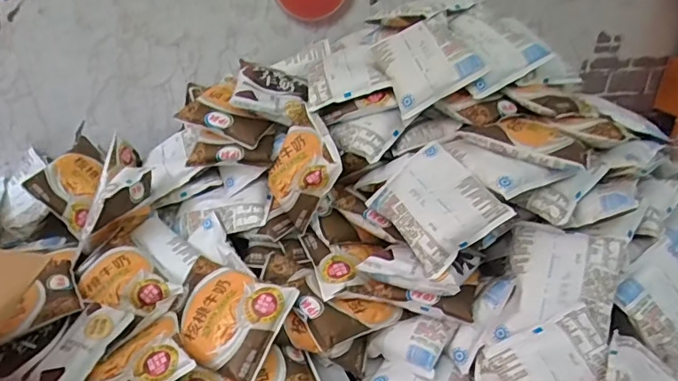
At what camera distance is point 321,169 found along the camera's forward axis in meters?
0.521

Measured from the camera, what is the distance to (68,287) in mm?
504

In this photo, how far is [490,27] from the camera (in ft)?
1.914

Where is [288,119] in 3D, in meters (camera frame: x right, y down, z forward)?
(-0.057, -0.080, 0.590)

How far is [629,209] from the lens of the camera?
47.5cm

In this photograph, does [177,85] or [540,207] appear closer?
[540,207]

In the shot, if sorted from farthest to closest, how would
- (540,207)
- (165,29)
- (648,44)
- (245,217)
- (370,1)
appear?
(648,44)
(370,1)
(165,29)
(245,217)
(540,207)

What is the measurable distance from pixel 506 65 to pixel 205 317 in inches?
15.60

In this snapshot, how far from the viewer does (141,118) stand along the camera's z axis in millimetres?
718

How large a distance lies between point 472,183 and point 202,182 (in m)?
0.318

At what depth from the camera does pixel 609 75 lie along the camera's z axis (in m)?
1.008

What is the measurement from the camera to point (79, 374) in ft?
1.455

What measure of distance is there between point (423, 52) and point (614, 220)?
25.5cm

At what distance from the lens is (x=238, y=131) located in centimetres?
57.9

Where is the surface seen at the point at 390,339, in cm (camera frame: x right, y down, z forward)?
(4.9, 14.4, 50.4)

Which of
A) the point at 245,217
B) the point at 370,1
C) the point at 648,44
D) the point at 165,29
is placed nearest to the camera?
the point at 245,217

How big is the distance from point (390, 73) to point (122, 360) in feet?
1.280

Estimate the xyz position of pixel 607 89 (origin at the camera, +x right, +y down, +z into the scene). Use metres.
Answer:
(0.529, -0.199, 1.029)

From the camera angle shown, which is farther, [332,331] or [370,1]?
[370,1]

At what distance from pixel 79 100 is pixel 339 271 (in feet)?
1.415

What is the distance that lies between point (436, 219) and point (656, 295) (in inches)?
8.34

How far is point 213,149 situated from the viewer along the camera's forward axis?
591mm

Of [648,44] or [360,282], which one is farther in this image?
[648,44]
